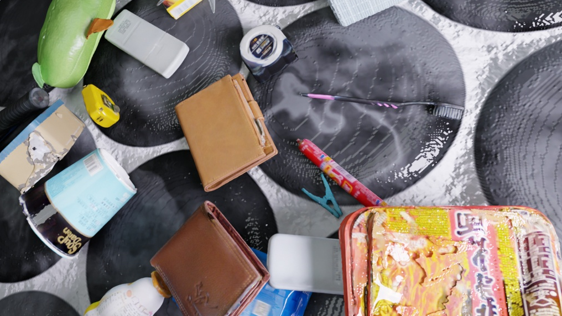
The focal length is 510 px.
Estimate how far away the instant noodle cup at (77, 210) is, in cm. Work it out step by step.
Opposite edges: (37, 236), (115, 159)
Actual size ~ 14.4 cm
Size in pixels = sqrt((115 - 37)**2 + (236 - 159)**2) = 110 px
Distance from the camera = focal length * actual size / size in pixels = 510 * 14.4 / 110 = 66.8 cm
